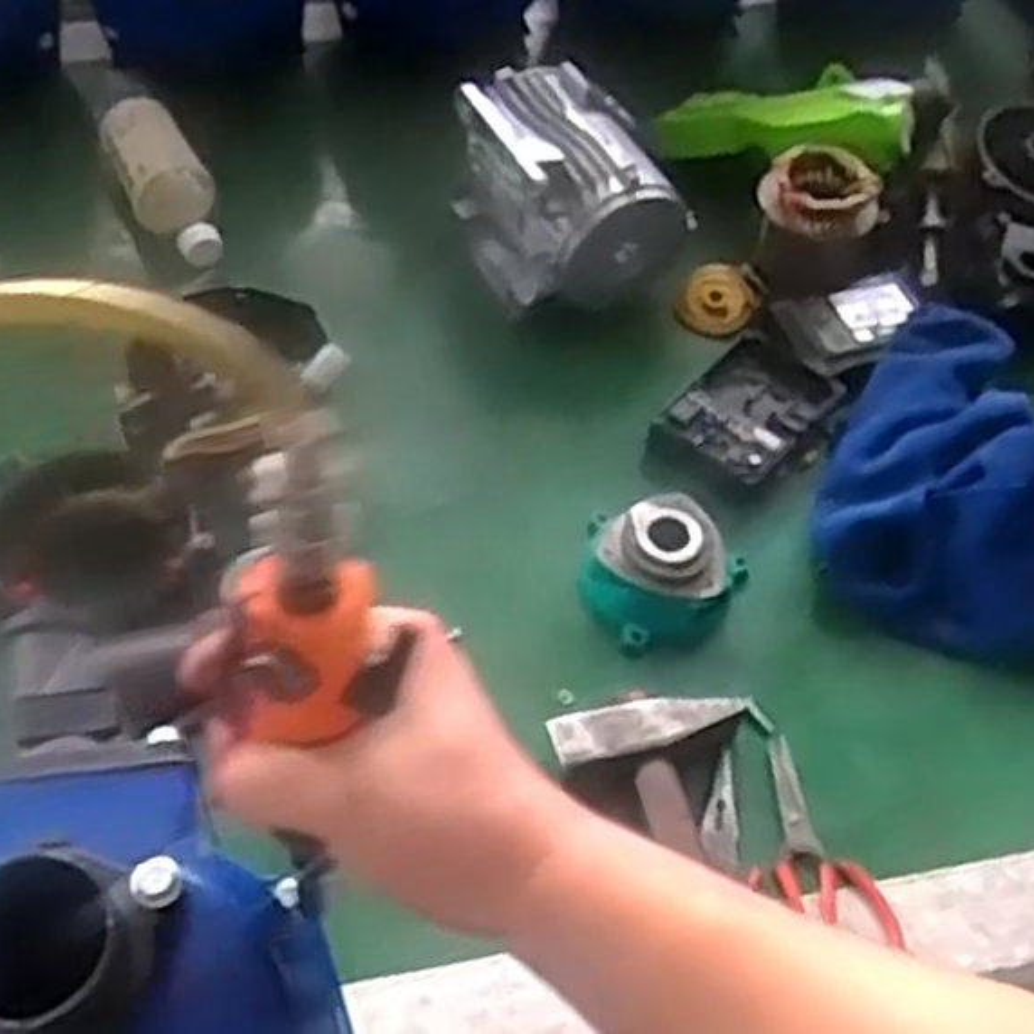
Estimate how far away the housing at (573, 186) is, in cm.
103.7
